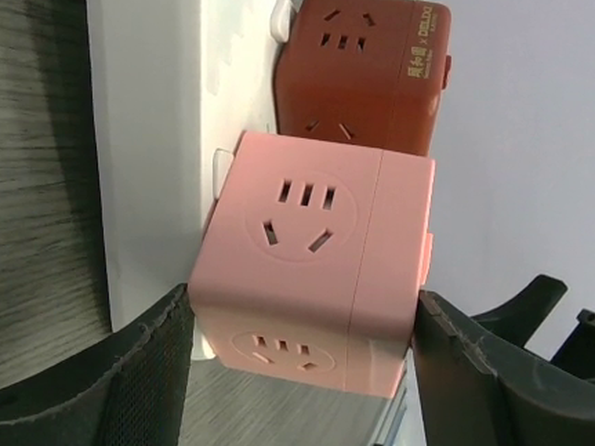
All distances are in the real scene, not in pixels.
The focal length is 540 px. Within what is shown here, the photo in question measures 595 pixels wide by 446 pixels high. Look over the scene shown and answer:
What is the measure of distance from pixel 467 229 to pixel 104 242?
596 mm

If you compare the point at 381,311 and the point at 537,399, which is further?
the point at 381,311

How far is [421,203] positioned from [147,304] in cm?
8.4

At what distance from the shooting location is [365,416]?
53.6 centimetres

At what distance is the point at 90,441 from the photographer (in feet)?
0.254

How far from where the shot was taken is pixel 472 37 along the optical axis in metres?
0.671

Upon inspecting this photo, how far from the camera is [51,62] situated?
0.149 meters

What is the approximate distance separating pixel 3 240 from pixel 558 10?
26.79 inches

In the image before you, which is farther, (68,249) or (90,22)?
(68,249)

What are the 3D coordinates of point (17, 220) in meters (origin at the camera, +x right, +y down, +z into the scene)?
(-0.071, -0.001, 0.140)

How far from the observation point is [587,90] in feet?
2.070

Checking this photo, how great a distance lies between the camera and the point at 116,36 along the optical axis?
13.5cm

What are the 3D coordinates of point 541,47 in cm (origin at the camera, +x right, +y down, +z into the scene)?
(29.5, -21.2, 64.4)

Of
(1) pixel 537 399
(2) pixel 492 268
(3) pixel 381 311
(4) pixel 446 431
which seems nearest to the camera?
(1) pixel 537 399

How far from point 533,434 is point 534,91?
0.665m

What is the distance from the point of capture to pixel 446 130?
0.691 metres

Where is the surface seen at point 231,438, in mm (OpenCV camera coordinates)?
(-31, 102, 256)

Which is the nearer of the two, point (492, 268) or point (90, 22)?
point (90, 22)

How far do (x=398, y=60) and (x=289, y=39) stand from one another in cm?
4.0

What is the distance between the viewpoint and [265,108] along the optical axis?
0.617 ft

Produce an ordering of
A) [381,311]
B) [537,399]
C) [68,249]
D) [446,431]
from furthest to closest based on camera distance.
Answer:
[68,249], [381,311], [446,431], [537,399]

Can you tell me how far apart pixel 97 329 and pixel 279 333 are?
62mm

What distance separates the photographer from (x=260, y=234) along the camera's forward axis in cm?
14.8
